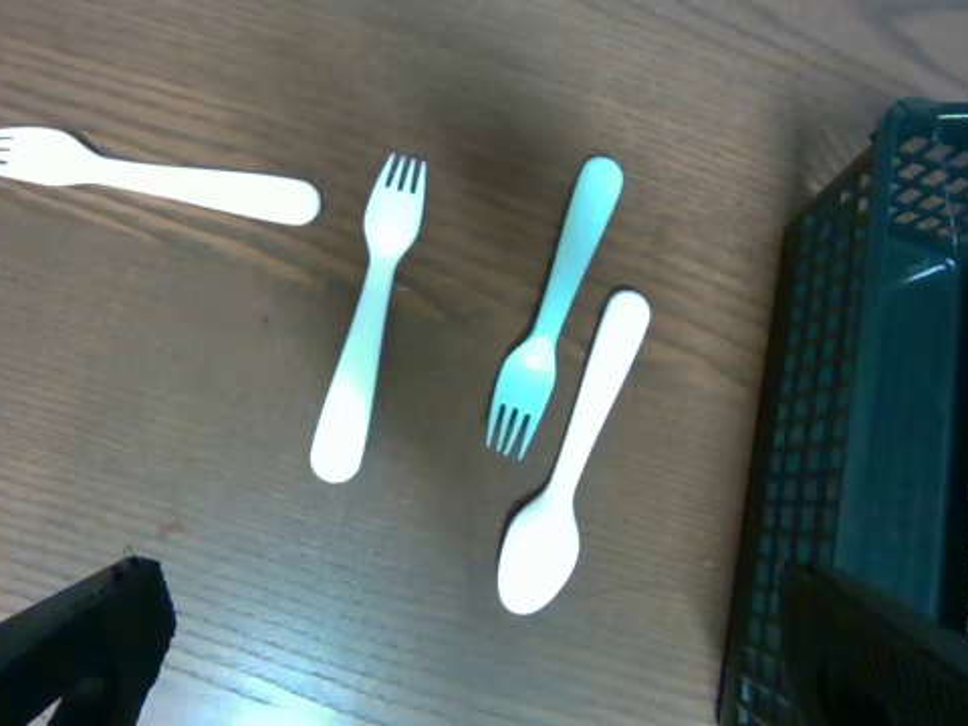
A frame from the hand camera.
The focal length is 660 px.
[request] If this photo were flipped horizontally, would the white fork near 33,154 appear on the right or left side of the gripper?
[reply] Right.
[request] The dark basket near 930,466 would vanish from the frame earliest under a pan in which direction, right or left?
[reply] Left.
